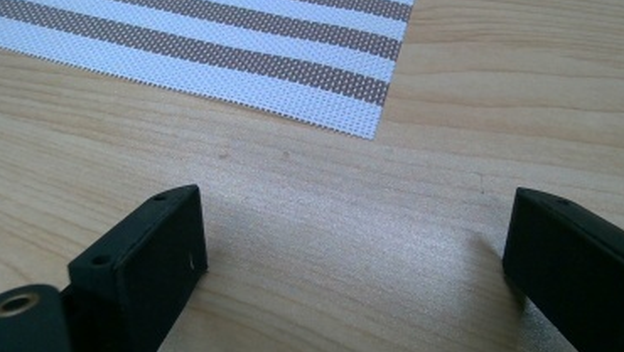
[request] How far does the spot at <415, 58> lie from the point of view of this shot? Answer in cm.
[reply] Estimated at 13.9 centimetres.
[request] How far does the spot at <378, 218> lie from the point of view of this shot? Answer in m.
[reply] About 0.108 metres from the camera.
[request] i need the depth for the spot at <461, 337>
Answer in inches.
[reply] Roughly 3.6 inches.
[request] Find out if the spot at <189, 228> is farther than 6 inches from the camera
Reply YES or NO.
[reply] NO
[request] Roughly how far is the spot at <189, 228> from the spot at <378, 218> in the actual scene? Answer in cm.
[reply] That's roughly 5.4 centimetres.
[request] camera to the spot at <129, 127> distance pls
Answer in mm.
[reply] I'd estimate 126 millimetres.
